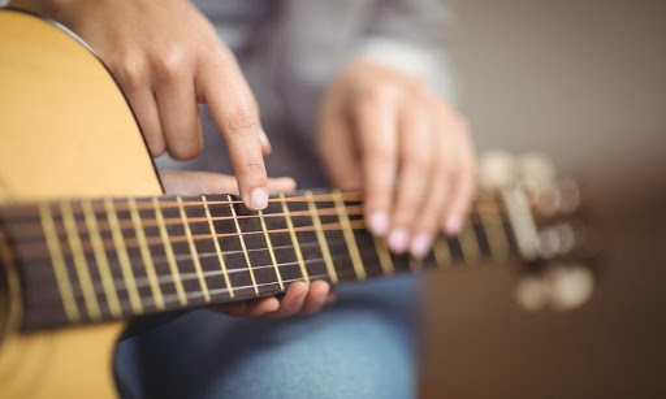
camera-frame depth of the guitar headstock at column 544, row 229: 725 mm
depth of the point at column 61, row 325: 425 mm
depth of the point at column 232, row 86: 478 mm
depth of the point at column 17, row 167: 435 mm
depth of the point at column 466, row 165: 660 mm
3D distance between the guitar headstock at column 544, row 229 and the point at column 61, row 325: 420 mm
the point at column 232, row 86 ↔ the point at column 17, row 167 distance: 115 mm
